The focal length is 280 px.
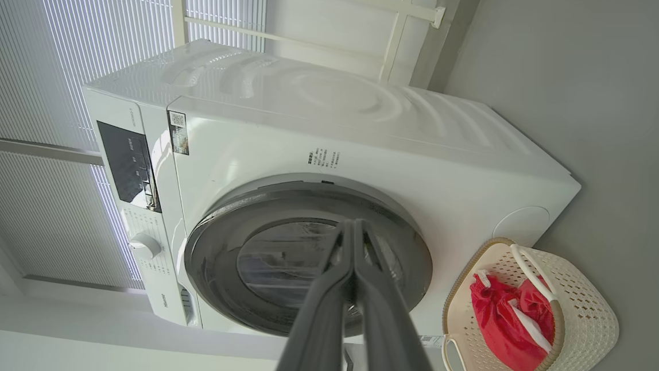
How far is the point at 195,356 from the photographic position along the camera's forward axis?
198.0cm

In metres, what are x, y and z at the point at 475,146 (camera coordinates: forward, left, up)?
(0.527, -0.275, 0.075)

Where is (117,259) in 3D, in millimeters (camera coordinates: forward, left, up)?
(2081, 1564, -550)

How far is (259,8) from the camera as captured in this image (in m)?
1.262

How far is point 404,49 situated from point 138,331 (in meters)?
2.539

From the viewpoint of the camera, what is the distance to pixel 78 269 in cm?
211.2

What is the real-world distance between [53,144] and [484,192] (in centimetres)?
215.9

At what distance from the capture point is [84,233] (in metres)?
1.931

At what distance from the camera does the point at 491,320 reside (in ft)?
1.724

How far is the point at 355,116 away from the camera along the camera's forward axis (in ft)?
1.769

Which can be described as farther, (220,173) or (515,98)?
(515,98)

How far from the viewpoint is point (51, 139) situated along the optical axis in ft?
5.248

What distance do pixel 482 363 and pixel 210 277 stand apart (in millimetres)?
604

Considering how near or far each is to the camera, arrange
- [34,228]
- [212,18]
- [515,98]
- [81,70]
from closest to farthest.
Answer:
1. [515,98]
2. [212,18]
3. [81,70]
4. [34,228]

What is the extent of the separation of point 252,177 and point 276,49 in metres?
1.052

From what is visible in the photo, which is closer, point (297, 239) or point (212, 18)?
point (297, 239)

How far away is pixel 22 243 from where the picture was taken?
2.006 m

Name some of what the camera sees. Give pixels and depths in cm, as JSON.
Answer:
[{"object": "bunched red clothes", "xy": [507, 326], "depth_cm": 49.3}, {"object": "cream basket", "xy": [585, 316], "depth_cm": 36.3}, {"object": "washing machine", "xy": [379, 165], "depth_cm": 46.4}]
